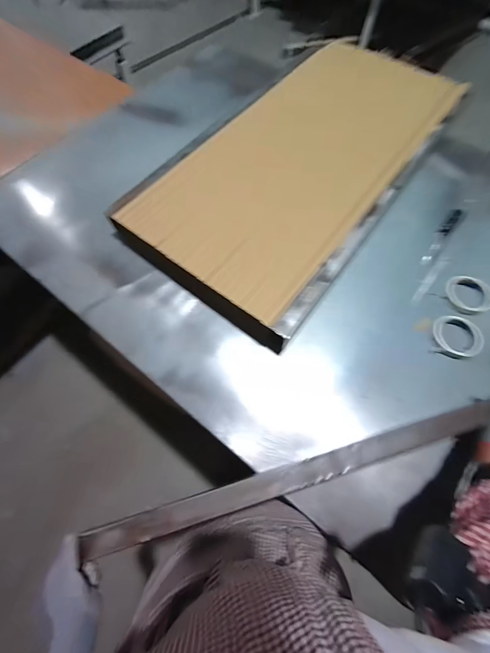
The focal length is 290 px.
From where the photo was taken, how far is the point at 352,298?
0.683 m

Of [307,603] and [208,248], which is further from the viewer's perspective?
[208,248]

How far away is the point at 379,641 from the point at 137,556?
125.8cm

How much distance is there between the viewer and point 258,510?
1.774 feet

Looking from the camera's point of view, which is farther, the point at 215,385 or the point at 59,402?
the point at 59,402

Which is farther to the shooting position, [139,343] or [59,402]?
[59,402]

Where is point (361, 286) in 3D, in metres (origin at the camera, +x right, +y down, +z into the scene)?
(0.284, -0.096, 0.693)

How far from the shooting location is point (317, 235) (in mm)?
666

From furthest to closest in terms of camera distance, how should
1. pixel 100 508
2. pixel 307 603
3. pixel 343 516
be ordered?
pixel 100 508 → pixel 343 516 → pixel 307 603

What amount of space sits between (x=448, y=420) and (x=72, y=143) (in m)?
1.398

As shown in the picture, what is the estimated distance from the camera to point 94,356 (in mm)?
1594

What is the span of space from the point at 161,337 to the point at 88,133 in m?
0.889

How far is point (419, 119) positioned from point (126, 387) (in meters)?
1.678

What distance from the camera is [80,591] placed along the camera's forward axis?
39.0 cm

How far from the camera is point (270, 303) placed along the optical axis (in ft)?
1.951

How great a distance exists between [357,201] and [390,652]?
755 mm

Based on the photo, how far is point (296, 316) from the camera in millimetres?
581

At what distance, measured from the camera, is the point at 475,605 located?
0.213 m

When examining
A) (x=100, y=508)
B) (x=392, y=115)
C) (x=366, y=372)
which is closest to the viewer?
(x=366, y=372)

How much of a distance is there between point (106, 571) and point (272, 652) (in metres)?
1.146

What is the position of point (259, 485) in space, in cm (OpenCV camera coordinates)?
(2.3, 26.1, 46.8)

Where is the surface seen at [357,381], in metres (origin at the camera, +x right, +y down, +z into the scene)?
(0.242, 0.120, 0.616)

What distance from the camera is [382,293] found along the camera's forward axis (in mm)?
686
